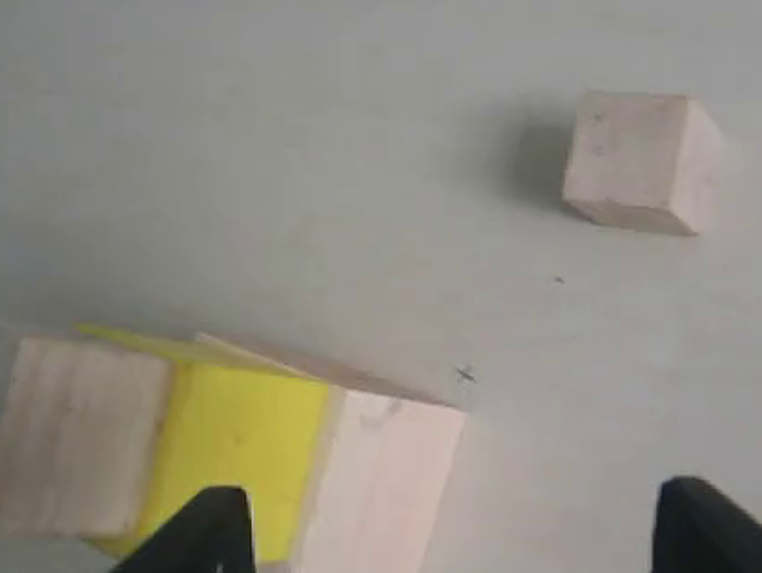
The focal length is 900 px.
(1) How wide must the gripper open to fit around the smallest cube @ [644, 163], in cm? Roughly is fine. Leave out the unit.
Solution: 6
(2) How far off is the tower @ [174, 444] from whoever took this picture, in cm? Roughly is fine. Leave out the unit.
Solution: 26
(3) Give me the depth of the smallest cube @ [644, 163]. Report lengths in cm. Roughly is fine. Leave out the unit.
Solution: 30
